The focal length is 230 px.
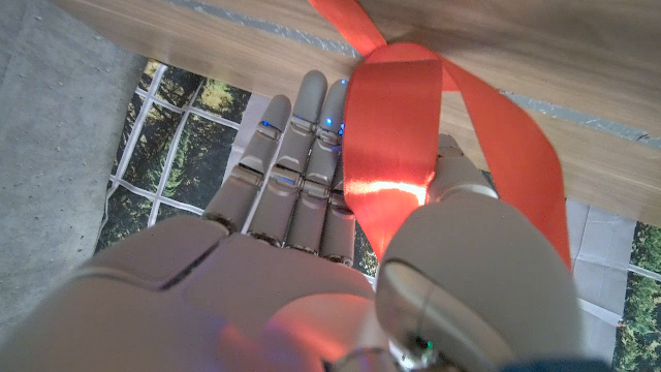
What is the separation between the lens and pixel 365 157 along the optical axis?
10.1 cm

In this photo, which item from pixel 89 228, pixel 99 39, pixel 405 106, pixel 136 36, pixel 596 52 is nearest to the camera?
pixel 405 106

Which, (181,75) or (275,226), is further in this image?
(181,75)

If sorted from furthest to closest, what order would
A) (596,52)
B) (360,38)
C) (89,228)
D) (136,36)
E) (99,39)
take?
(89,228) > (99,39) > (136,36) > (360,38) > (596,52)

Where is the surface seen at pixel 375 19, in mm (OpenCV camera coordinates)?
(35, -137, 195)

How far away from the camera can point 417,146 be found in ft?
0.304

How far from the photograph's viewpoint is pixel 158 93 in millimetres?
543

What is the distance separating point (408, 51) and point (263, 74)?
0.280 meters

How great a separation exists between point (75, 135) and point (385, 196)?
0.732 metres

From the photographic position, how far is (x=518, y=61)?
18.7 cm

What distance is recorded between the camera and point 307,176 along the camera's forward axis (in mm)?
114

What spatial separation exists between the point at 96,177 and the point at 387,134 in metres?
0.781

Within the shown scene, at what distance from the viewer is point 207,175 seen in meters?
0.523

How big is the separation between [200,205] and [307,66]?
1.270 feet

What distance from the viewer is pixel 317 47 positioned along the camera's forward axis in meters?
0.265

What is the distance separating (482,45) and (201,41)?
0.383 m

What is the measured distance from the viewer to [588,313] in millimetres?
462

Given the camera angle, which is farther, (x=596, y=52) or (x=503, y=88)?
(x=503, y=88)

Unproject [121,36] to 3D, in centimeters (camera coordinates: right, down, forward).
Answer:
(-42.7, -29.1, 46.0)

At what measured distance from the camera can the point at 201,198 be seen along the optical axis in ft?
1.721

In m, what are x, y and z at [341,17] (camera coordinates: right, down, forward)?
(0.006, -0.142, 0.200)

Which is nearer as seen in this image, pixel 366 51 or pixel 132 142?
pixel 366 51

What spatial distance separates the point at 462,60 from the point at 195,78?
56.6cm
